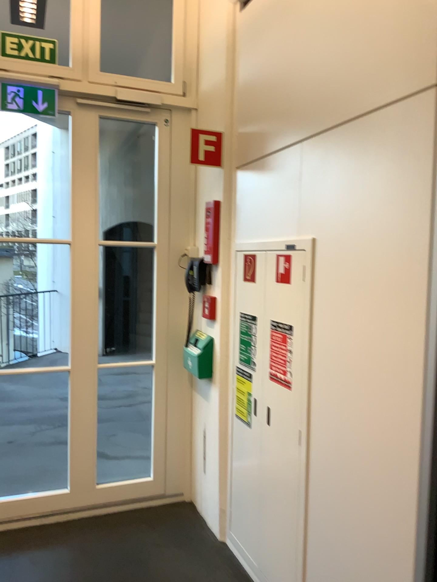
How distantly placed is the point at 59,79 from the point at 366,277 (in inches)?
87.3

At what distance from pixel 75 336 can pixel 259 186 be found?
147 centimetres

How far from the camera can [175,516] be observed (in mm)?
3102

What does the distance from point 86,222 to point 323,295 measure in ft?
5.50

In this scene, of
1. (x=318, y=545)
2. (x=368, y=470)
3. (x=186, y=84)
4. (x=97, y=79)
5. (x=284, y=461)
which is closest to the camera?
(x=368, y=470)

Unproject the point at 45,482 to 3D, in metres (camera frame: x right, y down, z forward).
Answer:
(-1.21, 1.39, 3.42)

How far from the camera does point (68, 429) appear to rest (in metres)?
3.06

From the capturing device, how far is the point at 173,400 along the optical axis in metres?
3.21

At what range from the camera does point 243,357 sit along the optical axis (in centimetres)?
256

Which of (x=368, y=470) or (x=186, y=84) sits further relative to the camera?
(x=186, y=84)

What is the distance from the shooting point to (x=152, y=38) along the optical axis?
422 cm

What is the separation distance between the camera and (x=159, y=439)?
322cm

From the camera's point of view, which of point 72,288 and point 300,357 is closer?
point 300,357

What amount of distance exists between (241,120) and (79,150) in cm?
101

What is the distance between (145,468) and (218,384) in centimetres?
140

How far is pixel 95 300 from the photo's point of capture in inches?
120

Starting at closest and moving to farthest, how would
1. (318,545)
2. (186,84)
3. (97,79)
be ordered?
(318,545) → (97,79) → (186,84)

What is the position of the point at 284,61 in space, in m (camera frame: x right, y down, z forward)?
(0.30, -1.00, 2.16)

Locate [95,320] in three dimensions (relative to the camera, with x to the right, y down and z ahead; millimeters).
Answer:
(-769, 227, 3057)

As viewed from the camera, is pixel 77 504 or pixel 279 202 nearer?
pixel 279 202

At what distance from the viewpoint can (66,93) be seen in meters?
2.87

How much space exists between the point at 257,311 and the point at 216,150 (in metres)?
0.94

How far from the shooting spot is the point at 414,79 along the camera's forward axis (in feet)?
4.73
